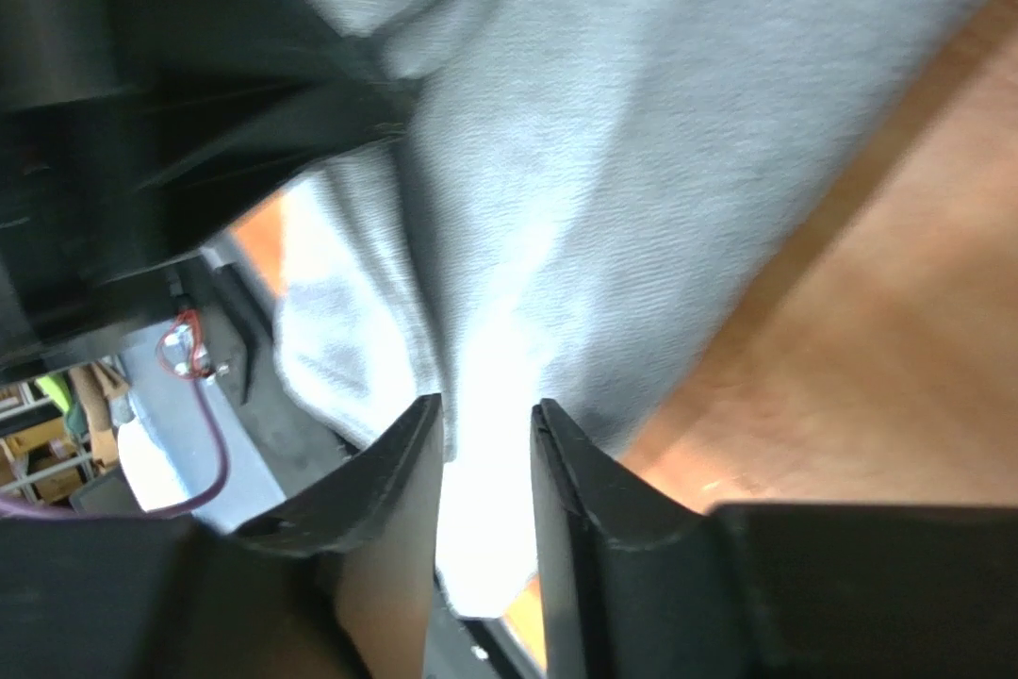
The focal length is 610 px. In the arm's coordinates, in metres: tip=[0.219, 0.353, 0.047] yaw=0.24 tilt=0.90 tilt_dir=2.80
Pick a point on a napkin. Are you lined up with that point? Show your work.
Napkin: at (570, 184)
Spot straight below the gripper: (549, 375)
Offset right in the image ≈ 0.002 m
Offset up in the image ≈ 0.051 m
Image right, in the arm's axes = (cos(yaw), sin(yaw)) = (cos(0.24), sin(0.24)) = (0.971, 0.238)
Image up, in the arm's axes = (-sin(yaw), cos(yaw)) = (-0.238, 0.971)
Move = offset right × image right + offset up × image up = 0.002 × (0.971, 0.238) + 0.051 × (-0.238, 0.971) = (-0.010, 0.050) m
Goal = tip + move = (0.219, 0.353) + (-0.010, 0.050) = (0.209, 0.403) m
Length of the move = √((-0.010)² + 0.050²) = 0.051 m
Lined up (within 0.02 m)? 0.051 ≥ 0.02, so no
